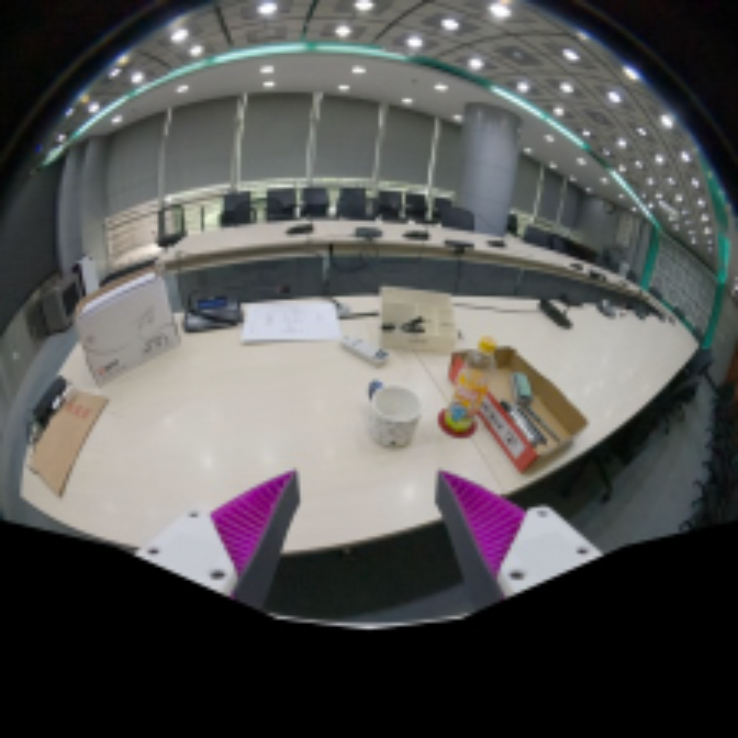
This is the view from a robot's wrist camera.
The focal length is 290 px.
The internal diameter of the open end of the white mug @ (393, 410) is 84 millimeters.
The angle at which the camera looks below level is 38 degrees.
